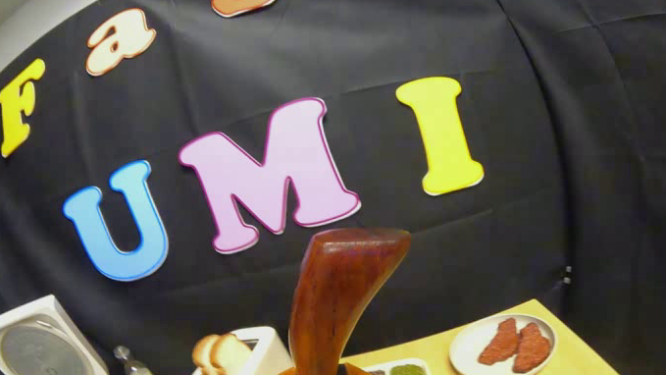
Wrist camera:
Who's farther from the camera here, point [369, 286] or point [342, 150]?

point [342, 150]

I'd like the distance from the camera to point [85, 190]. Roughly is fine.

~673 millimetres

please estimate depth for point [320, 155]
Roughly is fine.

~691 millimetres

